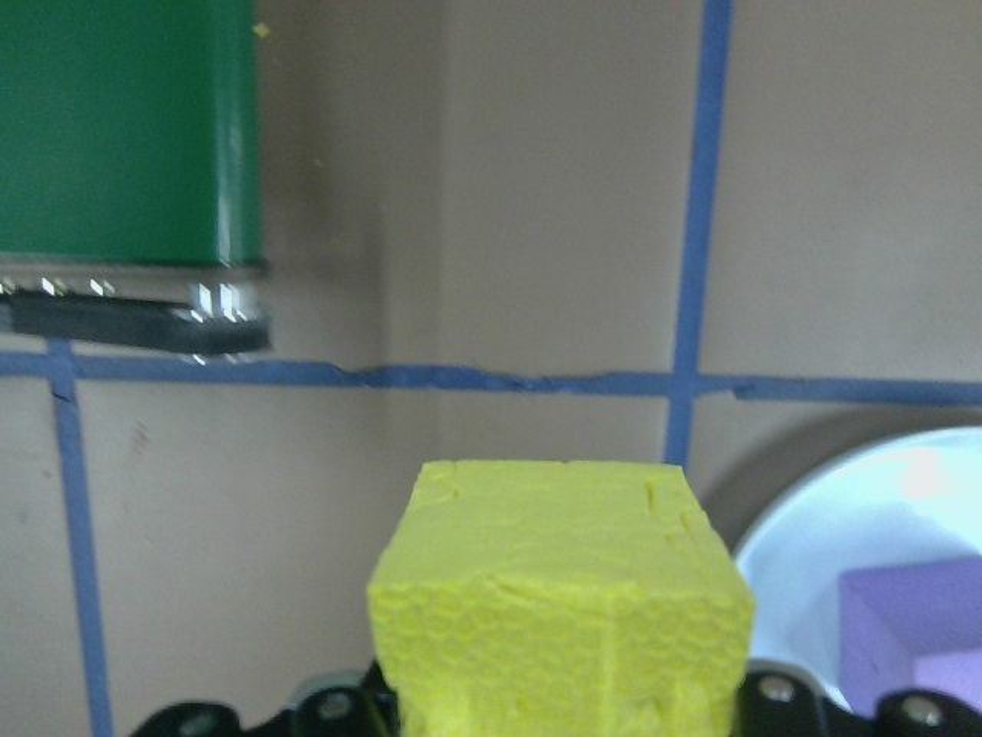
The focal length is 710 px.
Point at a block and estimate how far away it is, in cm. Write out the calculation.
Pixel: (560, 594)
Edges: (367, 598), (752, 598)
Span in the image = 752 - 367 = 385 px
True span ≈ 5.8 cm
Depth = focal length × true span / span in the image = 710 × 5.8 / 385 = 10.7 cm
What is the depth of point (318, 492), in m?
0.288
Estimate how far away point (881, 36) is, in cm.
24.6
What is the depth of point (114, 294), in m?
0.212
